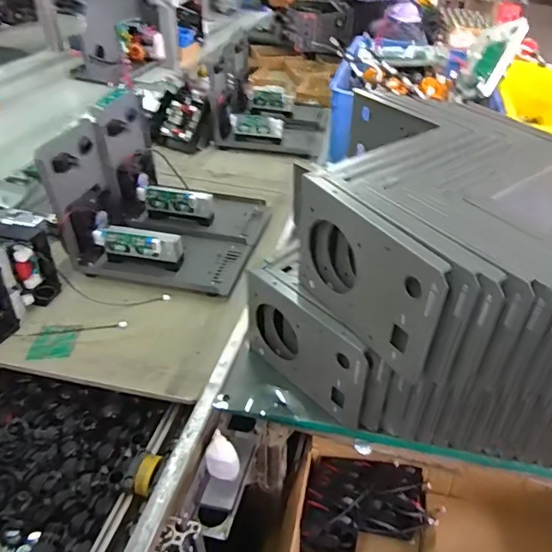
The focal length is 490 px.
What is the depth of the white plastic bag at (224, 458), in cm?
64.0
